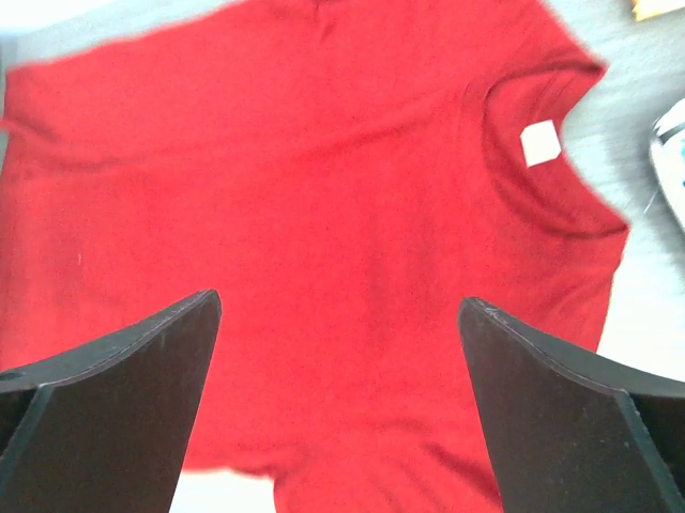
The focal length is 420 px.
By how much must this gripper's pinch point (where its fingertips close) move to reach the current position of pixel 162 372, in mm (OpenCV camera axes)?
(-43, 11, -44)

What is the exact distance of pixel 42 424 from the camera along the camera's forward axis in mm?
64

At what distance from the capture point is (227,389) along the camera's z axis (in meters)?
0.37

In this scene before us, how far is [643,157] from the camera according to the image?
29.4 centimetres

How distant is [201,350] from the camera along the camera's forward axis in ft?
0.44

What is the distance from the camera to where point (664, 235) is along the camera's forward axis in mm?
284

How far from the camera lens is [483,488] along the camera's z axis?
0.30 m

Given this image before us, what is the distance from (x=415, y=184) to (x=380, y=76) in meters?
0.10

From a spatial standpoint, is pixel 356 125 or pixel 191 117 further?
pixel 191 117

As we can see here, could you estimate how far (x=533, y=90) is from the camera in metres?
0.32

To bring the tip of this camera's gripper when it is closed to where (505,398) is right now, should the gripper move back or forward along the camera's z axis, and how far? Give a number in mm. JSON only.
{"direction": "back", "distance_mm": 42}

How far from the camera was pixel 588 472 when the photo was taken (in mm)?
72

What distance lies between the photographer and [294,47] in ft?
1.30

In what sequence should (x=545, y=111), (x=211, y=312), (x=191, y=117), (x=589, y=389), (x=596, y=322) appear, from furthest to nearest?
(x=191, y=117)
(x=545, y=111)
(x=596, y=322)
(x=211, y=312)
(x=589, y=389)

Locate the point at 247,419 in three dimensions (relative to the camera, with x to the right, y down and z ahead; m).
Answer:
(-0.083, 0.141, 0.358)

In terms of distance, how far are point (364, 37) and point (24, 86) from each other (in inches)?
17.30

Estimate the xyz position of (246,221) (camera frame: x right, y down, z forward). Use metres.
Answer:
(-0.090, -0.031, 0.387)

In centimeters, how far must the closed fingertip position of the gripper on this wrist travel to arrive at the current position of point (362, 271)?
19.7

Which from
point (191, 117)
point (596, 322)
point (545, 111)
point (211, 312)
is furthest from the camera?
point (191, 117)

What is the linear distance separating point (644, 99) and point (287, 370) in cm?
34.2

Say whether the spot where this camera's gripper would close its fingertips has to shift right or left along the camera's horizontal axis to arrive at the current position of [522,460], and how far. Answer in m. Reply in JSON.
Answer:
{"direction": "right", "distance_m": 0.045}

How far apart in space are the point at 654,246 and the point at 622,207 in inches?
1.31

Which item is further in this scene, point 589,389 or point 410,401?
point 410,401

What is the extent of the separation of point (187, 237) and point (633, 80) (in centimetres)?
39.3

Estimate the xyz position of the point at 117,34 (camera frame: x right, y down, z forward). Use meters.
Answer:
(-0.262, -0.256, 0.479)

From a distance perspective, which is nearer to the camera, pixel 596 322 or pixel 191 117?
pixel 596 322

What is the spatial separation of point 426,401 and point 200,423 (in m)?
0.20
